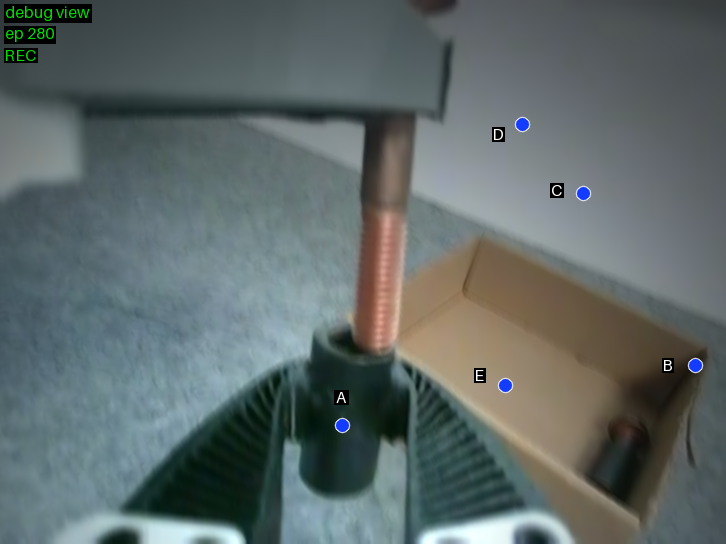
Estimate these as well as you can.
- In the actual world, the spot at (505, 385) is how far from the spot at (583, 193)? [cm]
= 21.4
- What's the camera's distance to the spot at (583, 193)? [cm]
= 43.9
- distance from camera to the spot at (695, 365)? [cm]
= 29.5
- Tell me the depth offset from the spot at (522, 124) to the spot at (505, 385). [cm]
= -13.9
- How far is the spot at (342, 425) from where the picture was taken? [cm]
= 10.5
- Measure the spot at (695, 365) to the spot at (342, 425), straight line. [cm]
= 27.0
